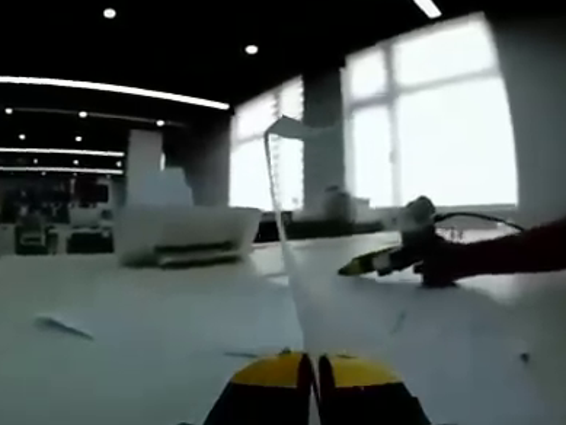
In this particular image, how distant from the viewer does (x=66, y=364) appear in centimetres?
18.1

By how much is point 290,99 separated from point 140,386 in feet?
13.284

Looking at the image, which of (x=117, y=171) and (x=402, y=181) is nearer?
(x=402, y=181)

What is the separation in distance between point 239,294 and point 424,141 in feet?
8.349

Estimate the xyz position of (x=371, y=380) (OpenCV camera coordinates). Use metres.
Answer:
(0.029, 0.058, 0.091)

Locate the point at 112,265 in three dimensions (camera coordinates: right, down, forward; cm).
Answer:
(-42.1, 12.9, 66.6)

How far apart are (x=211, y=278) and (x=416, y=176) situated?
7.992 ft

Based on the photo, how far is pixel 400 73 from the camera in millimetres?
2648

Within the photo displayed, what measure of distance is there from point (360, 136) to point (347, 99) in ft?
1.559

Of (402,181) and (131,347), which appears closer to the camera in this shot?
(131,347)

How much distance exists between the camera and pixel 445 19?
7.157ft

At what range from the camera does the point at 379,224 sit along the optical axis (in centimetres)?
281.7

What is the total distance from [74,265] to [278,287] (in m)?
0.522

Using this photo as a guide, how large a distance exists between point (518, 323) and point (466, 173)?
2.362 metres

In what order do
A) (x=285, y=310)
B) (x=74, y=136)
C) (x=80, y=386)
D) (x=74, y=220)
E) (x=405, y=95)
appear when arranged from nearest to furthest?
(x=80, y=386) → (x=285, y=310) → (x=405, y=95) → (x=74, y=220) → (x=74, y=136)

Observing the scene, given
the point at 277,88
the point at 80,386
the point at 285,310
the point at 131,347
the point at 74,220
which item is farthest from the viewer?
the point at 277,88

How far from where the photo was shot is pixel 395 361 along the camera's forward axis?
0.705 feet

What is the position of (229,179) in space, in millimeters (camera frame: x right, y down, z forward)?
(-888, -536, 4998)

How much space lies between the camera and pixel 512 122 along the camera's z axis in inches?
72.46

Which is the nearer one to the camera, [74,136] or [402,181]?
[402,181]

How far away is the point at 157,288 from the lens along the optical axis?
47.3 cm

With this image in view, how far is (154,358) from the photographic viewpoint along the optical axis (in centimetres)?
22.2

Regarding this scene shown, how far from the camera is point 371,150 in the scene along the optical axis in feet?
9.636
